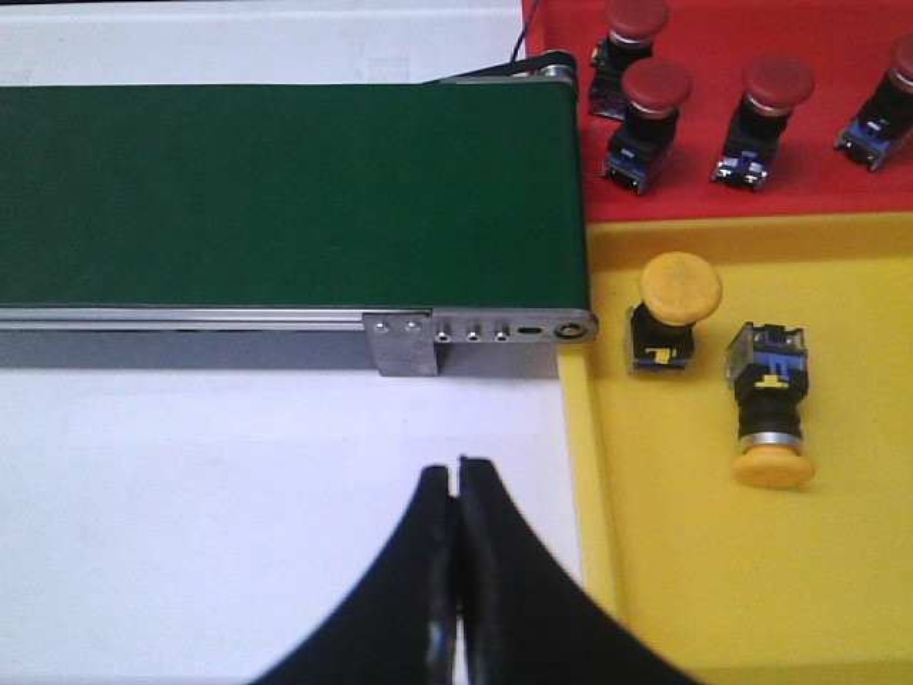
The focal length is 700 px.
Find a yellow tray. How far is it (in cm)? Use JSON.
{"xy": [752, 585], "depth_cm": 33.8}
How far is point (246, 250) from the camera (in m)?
0.360
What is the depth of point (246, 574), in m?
0.353
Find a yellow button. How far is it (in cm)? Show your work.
Location: (679, 286)
Opposite edges: (641, 288), (721, 288)
Span in pixels = 721 - 641 = 80 px
Physical span ≈ 3.6 cm
Distance from the camera = focal length * physical span / span in pixels = 700 * 3.6 / 80 = 31.5 cm
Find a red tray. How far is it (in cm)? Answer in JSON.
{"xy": [845, 36], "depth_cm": 51.1}
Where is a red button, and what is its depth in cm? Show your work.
Location: (778, 82)
Opposite edges: (743, 81), (813, 81)
Span in pixels = 813 - 743 = 70 px
Physical span ≈ 3.6 cm
Distance from the camera = focal length * physical span / span in pixels = 700 * 3.6 / 70 = 36.0 cm
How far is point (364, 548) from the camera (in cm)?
35.6
